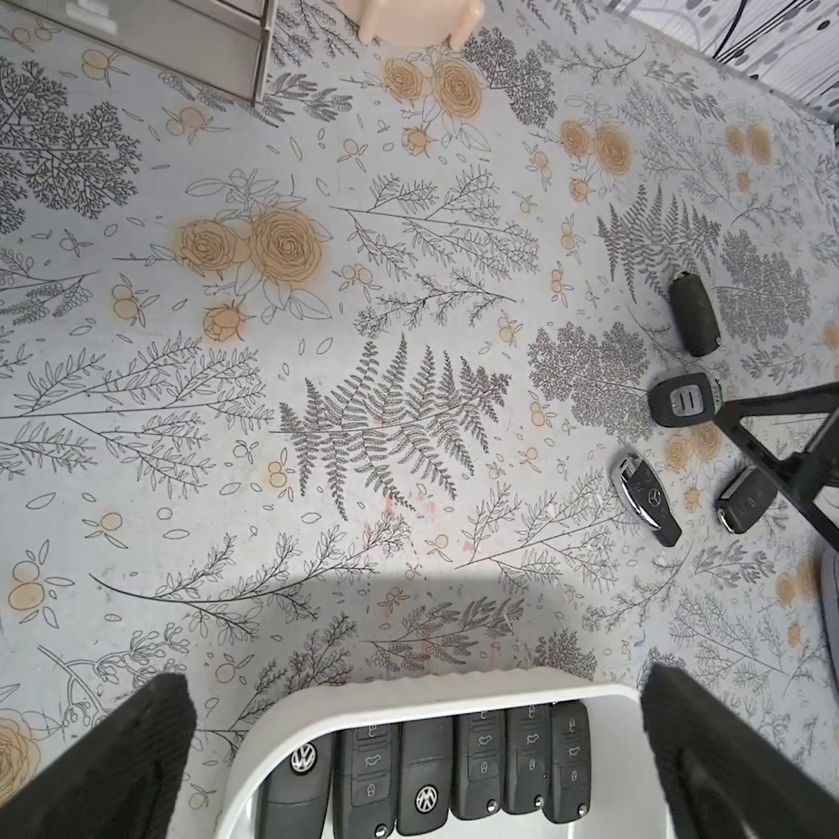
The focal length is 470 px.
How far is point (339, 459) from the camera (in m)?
0.274
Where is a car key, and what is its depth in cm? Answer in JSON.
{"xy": [572, 758], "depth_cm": 29.7}
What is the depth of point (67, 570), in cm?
21.6
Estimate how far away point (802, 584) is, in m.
0.444
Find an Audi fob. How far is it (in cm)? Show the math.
Pixel: (367, 747)
Endpoints: (334, 780), (396, 782)
Apparent size = sqrt((396 - 334)^2 + (782 - 780)^2) = 62 px
True size: about 3.4 cm
Depth = focal length * true size / apparent size = 470 * 3.4 / 62 = 25.8 cm
